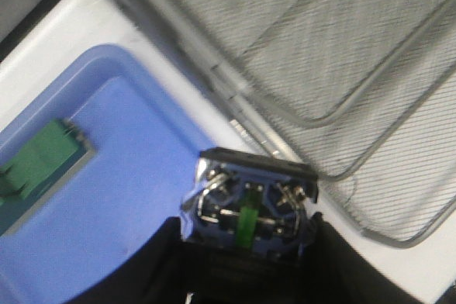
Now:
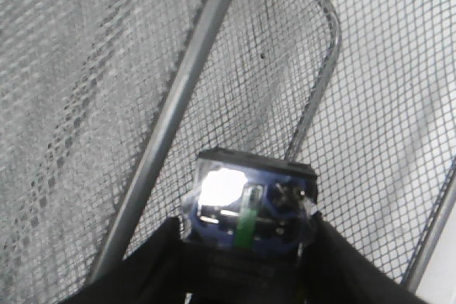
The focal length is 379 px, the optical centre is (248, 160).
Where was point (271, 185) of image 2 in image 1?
moved
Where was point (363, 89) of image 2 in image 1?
out of view
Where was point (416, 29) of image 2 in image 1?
out of view
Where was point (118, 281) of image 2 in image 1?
on the gripper
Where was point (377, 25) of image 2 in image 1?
out of view
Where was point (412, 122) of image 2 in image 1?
out of view
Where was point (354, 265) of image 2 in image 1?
on the gripper
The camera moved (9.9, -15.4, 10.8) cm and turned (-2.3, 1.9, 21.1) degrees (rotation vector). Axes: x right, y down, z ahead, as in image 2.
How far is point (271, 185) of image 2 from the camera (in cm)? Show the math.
Match in image 1: it moved, so can't triangulate
Estimated depth ≈ 10.6 cm
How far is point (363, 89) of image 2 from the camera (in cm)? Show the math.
Match in image 1: out of view, so can't triangulate
Estimated depth ≈ 25.0 cm
